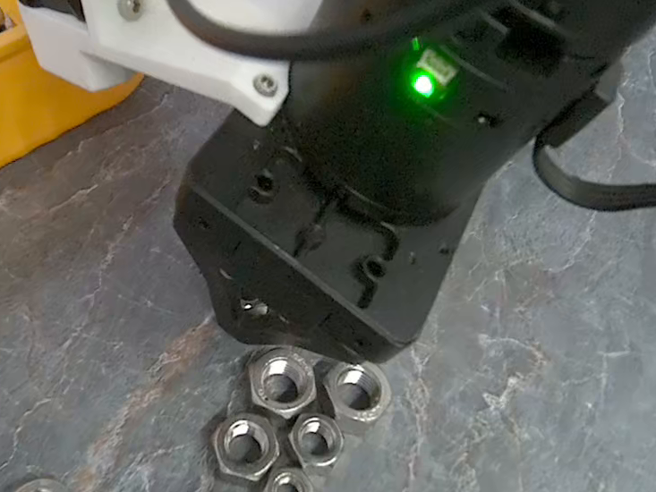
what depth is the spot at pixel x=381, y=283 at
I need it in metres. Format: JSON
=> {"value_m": 0.145}
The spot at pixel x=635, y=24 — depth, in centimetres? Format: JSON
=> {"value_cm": 11.4}
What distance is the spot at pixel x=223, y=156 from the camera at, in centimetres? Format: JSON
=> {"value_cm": 14.2}
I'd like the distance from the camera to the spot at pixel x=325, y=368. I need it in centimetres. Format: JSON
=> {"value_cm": 23.5}
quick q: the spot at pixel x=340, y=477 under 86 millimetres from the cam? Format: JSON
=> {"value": false}
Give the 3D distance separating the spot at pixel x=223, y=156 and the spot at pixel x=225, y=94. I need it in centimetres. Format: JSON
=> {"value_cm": 1.4}
